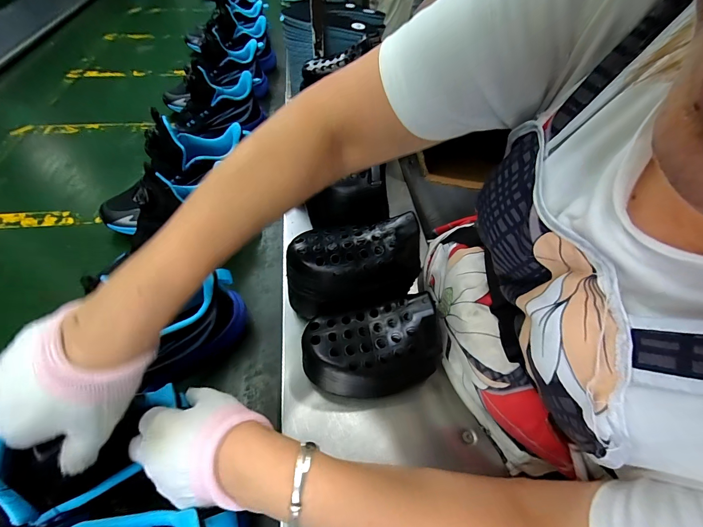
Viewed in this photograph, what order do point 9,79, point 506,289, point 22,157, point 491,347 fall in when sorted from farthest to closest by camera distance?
1. point 9,79
2. point 22,157
3. point 491,347
4. point 506,289

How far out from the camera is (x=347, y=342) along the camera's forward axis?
1.069ft

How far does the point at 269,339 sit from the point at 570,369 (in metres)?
0.35

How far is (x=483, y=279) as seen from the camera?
0.33 meters

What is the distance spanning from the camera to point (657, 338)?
14.9 centimetres

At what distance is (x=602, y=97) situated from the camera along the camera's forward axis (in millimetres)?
174

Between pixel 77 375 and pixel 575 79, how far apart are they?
348mm

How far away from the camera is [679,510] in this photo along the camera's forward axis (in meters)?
0.15

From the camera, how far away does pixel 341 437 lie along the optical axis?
0.42 m

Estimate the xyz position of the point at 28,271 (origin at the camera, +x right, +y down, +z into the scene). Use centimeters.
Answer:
(-50.9, 1.3, 49.7)

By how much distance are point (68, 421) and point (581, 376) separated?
1.007 feet

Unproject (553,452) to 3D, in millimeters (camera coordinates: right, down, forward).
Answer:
(174, 163, 272)

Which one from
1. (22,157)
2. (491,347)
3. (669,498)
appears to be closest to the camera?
(669,498)

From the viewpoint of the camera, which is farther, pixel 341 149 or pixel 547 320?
pixel 341 149

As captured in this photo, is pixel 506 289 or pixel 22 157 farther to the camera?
pixel 22 157

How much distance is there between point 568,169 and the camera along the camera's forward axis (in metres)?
0.19

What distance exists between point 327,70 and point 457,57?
44.8 cm

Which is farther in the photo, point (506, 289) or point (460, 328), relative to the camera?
point (460, 328)

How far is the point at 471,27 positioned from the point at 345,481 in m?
0.30

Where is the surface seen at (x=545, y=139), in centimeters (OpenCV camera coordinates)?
(12.3, -7.9, 20.0)

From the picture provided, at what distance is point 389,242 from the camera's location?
333mm

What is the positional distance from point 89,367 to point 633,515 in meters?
0.31

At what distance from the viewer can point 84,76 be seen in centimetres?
97.4
